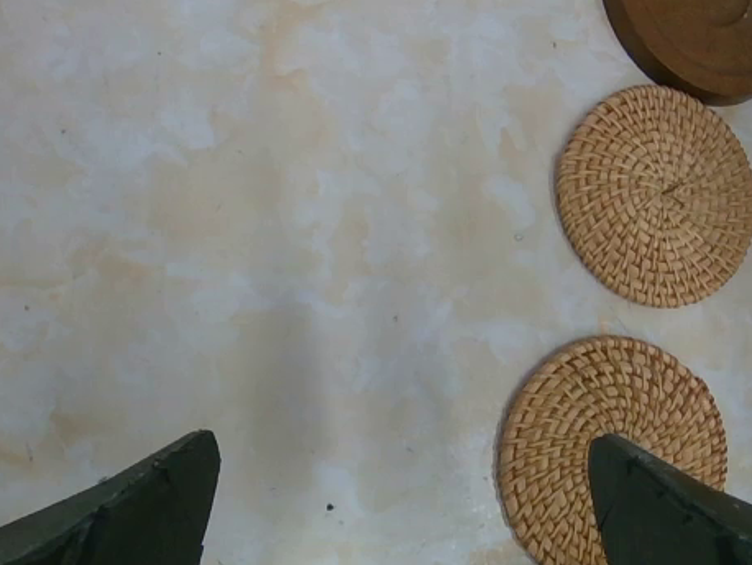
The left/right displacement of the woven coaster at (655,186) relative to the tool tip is 10.9 cm to the right.
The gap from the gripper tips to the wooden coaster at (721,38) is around 26.3 cm.
